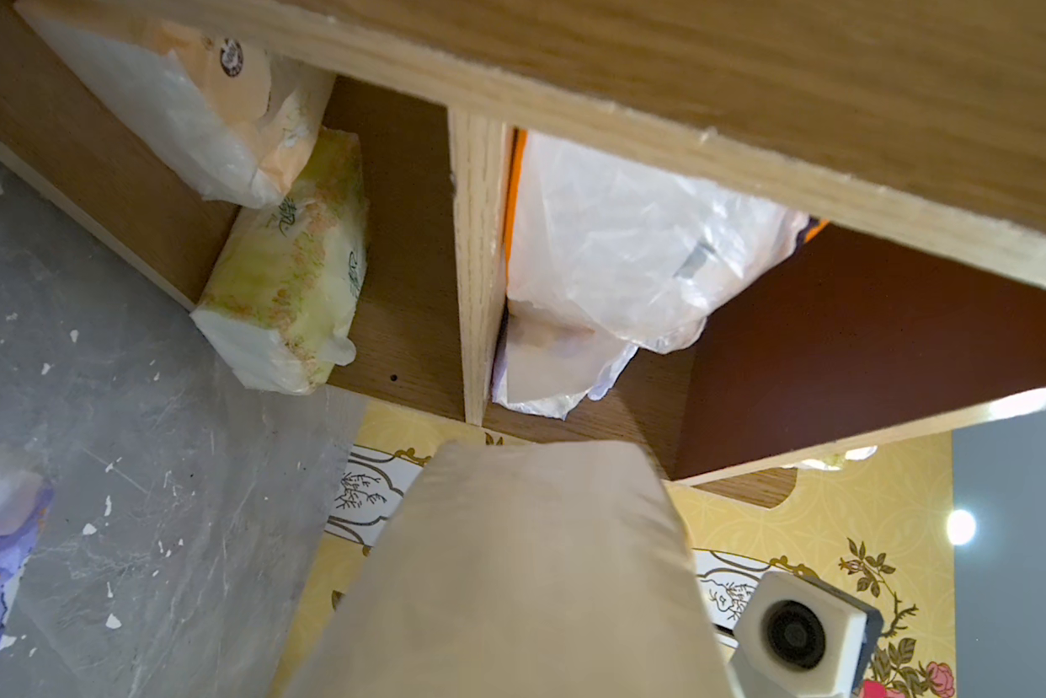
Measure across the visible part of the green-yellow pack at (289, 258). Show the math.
Actual span ≈ 7.5 cm
Endpoints: (222, 250), (366, 269)
Apparent span = √((366 − 222)² + (269 − 250)²) = 145 px
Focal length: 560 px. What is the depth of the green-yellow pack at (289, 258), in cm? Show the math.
Distance from the camera = focal length × actual span ÷ apparent span = 560 × 7.5 ÷ 145 = 29.0 cm
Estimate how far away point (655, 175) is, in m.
0.118
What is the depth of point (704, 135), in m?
0.092
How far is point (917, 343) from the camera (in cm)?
19.0
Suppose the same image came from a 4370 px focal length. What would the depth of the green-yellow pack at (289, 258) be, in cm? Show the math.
Distance from the camera = focal length × actual span ÷ apparent span = 4370 × 7.5 ÷ 145 = 226.0 cm
